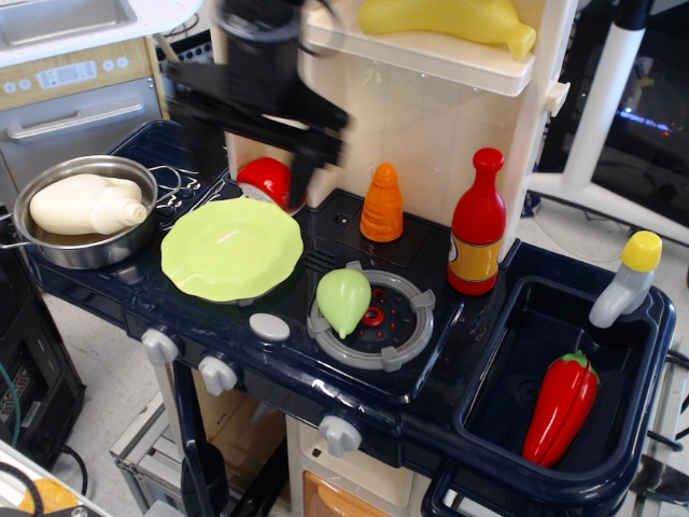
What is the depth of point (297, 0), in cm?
29.1
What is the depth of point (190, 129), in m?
0.36
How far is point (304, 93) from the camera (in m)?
0.35
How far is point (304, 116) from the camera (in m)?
0.34
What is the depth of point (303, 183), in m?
0.36
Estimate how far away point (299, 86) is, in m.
0.35
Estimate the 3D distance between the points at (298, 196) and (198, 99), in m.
0.07
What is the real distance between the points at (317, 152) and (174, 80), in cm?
8.4
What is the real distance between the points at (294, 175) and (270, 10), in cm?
9.5
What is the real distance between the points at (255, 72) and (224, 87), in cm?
3.0
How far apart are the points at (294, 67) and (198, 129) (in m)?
0.06
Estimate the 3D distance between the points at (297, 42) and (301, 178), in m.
0.07
